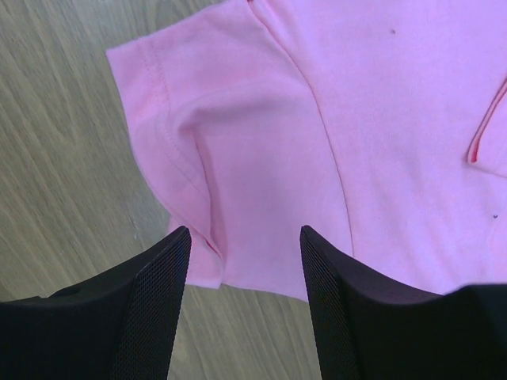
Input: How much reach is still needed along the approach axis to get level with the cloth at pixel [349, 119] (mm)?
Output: 67 millimetres
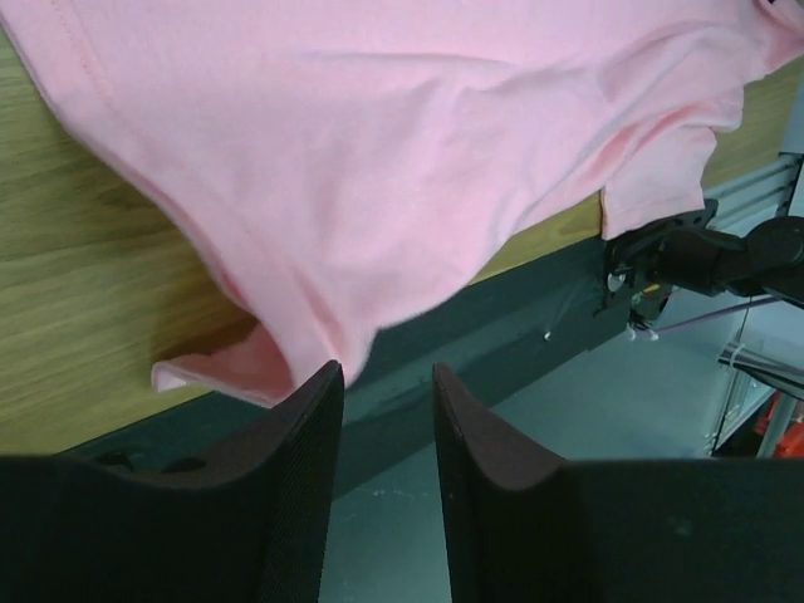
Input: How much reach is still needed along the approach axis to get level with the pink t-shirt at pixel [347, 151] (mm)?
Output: 151 millimetres
